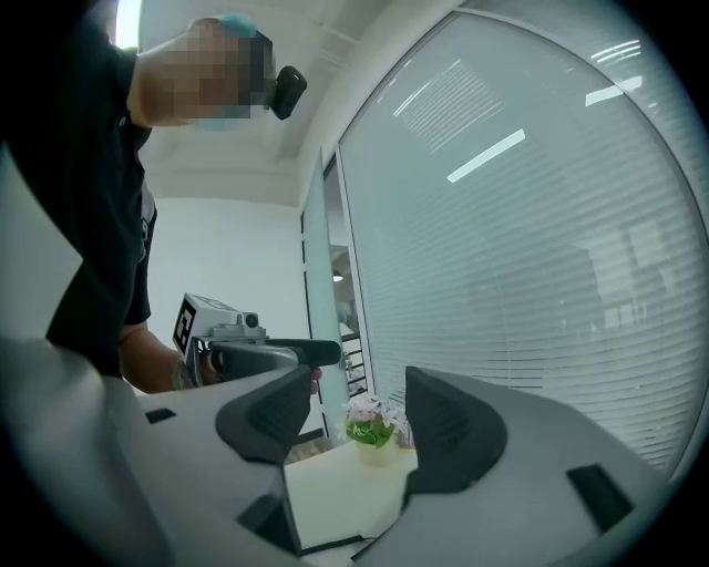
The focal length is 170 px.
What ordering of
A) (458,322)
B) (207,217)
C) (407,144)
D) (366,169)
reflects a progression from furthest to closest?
(207,217)
(366,169)
(407,144)
(458,322)

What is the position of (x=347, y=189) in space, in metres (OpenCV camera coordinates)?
(-0.047, -0.514, 0.866)

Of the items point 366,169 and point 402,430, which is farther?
point 366,169

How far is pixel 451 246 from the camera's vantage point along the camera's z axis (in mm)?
424

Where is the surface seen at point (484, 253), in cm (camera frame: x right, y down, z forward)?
(31.6, -7.1, 34.8)

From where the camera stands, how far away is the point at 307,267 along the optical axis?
1.501 meters

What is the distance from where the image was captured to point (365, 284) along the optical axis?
0.766 m

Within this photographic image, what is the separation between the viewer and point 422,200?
0.491 m

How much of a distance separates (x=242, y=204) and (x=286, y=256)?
0.771 m

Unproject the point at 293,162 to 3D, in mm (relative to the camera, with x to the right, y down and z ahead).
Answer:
(-829, -1583, 1863)

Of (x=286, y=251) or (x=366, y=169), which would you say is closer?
(x=366, y=169)

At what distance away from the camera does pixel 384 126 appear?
59.1 centimetres

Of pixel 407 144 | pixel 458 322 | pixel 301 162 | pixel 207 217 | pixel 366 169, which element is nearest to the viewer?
pixel 458 322

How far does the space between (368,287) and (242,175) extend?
2024 mm

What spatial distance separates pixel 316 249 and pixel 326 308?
1.320 ft

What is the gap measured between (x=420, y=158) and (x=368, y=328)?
0.709 metres

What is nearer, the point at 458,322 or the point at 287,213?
the point at 458,322

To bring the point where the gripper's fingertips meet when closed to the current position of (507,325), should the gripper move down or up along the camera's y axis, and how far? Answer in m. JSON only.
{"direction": "down", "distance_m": 0.047}

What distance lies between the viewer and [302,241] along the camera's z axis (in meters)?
1.690

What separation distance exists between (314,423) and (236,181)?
8.682 ft

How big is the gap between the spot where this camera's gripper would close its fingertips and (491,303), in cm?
40.6

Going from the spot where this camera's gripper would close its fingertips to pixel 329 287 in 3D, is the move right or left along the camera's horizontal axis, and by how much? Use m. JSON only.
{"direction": "left", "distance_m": 0.124}

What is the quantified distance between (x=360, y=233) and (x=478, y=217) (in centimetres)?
52.3

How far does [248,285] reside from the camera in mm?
1392

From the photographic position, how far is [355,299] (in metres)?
0.863

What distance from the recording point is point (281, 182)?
5.703 ft

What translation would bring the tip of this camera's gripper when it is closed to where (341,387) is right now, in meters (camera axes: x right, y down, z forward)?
(-0.063, 0.474, 0.649)
